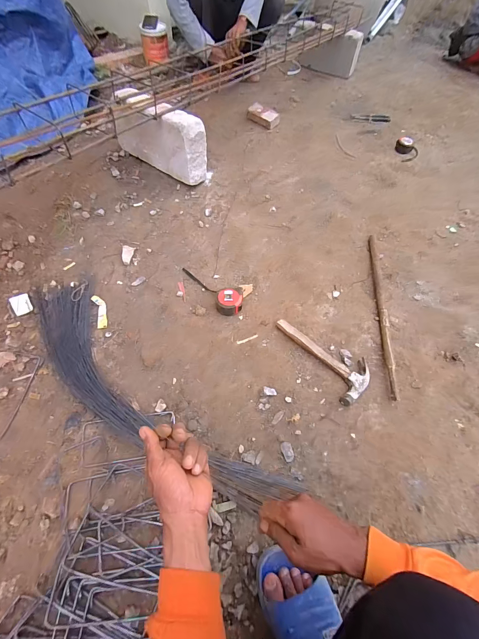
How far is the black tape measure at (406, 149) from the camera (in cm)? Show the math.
Edges: (400, 137), (411, 161)
Actual span ≈ 12.1 cm
Apparent span = sqrt((411 - 400)^2 + (161 - 137)^2) = 26 px
Focal length ≈ 290 px
Depth = focal length * actual span / apparent span = 290 * 12.1 / 26 = 135.0 cm
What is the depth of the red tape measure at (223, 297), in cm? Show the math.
Edges: (182, 270), (242, 292)
Actual span ≈ 18.6 cm
Apparent span = sqrt((242 - 182)^2 + (292 - 270)^2) = 64 px
Depth = focal length * actual span / apparent span = 290 * 18.6 / 64 = 84.3 cm
